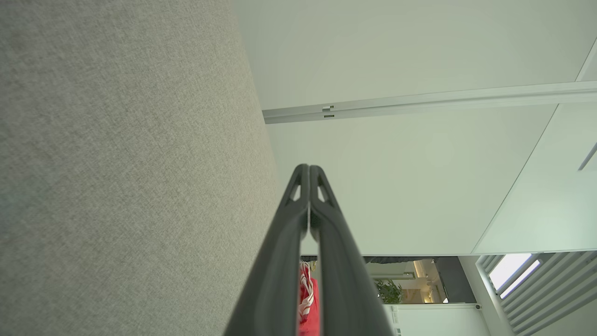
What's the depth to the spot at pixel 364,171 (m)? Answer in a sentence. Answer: Looking through the camera, the spot at pixel 364,171 is about 0.898 m away.
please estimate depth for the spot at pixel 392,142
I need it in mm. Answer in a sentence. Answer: From where the picture was taken, the spot at pixel 392,142 is about 804 mm away.
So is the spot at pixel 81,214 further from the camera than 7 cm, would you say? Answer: Yes
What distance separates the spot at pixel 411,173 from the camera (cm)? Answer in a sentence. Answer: The distance from the camera to the spot at pixel 411,173 is 87.9 cm.
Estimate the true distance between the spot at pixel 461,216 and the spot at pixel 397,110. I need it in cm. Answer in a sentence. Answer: The estimated distance from the spot at pixel 397,110 to the spot at pixel 461,216 is 65.4 cm.
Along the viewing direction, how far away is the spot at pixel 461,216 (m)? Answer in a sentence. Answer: In this image, the depth of the spot at pixel 461,216 is roughly 1.006 m.
